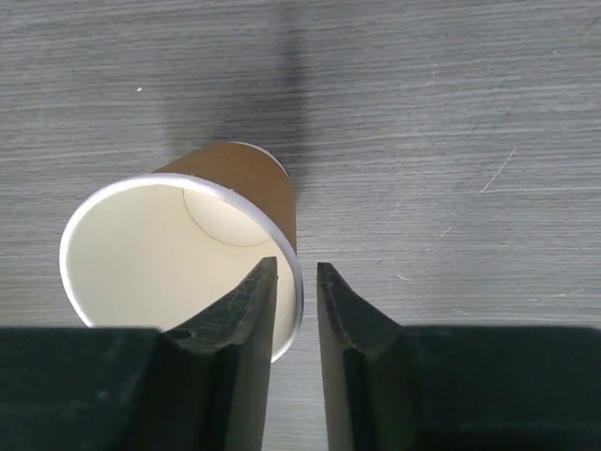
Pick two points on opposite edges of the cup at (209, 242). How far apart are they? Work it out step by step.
Real size ≈ 7.4 cm
Edge pixels: (71, 217), (297, 258)
Size in the image = √((297 - 71)² + (258 - 217)²) = 230 px
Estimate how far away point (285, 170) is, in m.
0.199
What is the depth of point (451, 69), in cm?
17.3
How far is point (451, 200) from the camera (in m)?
0.203
